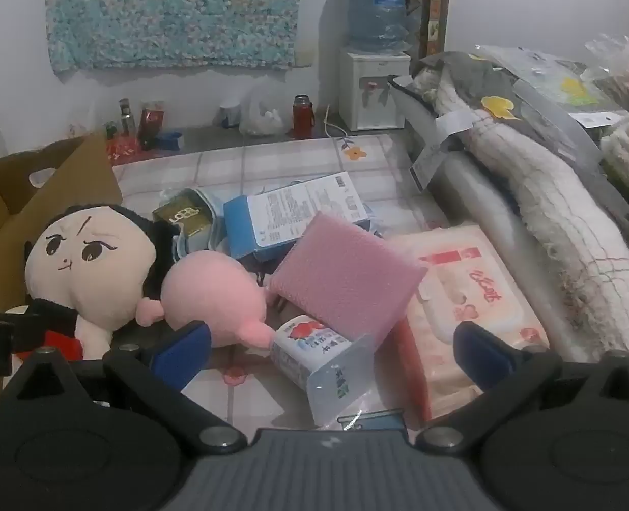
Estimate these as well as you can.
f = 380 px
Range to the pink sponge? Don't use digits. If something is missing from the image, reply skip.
thirty-one centimetres
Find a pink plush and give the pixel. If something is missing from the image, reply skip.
(214, 296)
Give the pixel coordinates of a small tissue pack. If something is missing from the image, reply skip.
(321, 358)
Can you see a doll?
yes
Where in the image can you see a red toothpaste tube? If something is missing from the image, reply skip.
skip
